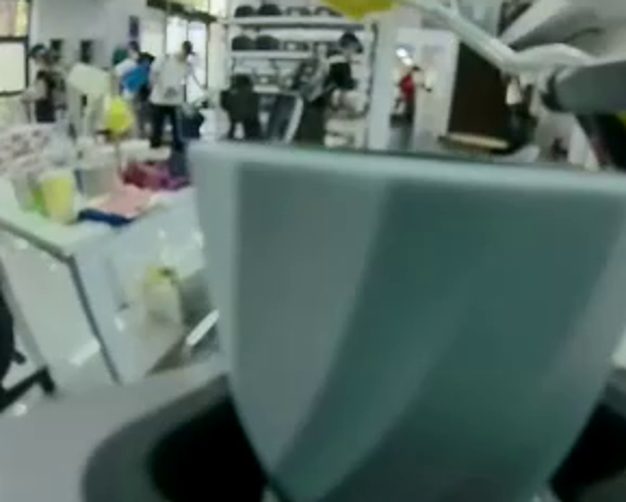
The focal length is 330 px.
distance from the point at 616,102 to the point at 395,1 in millimetres?
=> 123 mm.
How much distance separates the camera from the point at 100,208 in millimetres?
=> 738 mm.
Looking at this photo, what's the depth of the point at 624,81 in millimetres?
=> 94 mm.
